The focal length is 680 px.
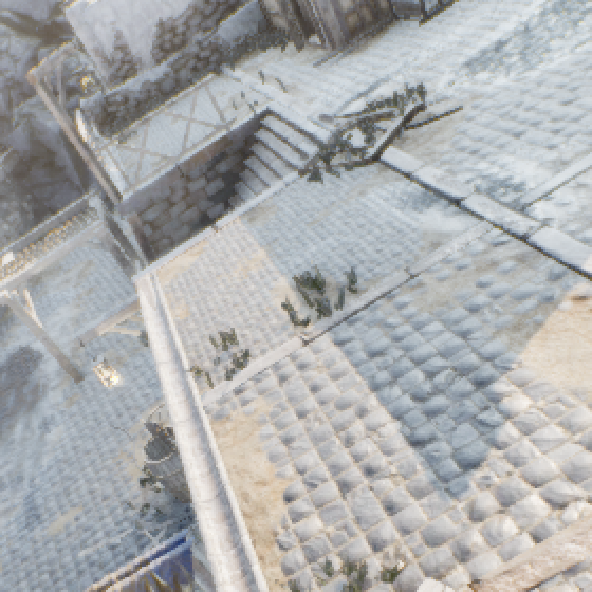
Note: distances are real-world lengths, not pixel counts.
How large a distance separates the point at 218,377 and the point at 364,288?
6.69 feet

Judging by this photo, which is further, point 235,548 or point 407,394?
point 407,394

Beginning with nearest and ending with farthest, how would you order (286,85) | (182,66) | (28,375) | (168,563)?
(168,563), (286,85), (28,375), (182,66)

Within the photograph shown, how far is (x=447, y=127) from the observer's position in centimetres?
1076

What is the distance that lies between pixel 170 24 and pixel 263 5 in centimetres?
285

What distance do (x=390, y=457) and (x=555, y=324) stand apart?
192 centimetres

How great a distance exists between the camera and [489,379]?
6007 millimetres

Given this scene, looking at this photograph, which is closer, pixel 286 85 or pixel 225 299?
pixel 225 299

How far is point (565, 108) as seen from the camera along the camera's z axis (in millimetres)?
9468

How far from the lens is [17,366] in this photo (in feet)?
67.2

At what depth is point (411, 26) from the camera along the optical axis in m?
15.7

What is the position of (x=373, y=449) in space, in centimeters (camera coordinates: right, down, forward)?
(69, 139, 593)

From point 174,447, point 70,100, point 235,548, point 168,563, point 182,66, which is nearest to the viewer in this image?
point 235,548

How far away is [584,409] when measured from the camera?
17.3 feet

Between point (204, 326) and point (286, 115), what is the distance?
6.97 m

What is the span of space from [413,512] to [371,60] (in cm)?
1191

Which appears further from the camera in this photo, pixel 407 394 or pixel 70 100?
pixel 70 100

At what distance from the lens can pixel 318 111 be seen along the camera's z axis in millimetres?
14113

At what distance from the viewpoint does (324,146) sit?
1181 centimetres

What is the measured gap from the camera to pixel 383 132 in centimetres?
1179

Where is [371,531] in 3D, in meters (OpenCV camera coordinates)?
(0.60, 1.89, 5.16)

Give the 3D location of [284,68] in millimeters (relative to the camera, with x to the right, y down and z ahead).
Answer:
(-322, -5307, 18217)

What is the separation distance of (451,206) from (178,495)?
665 centimetres
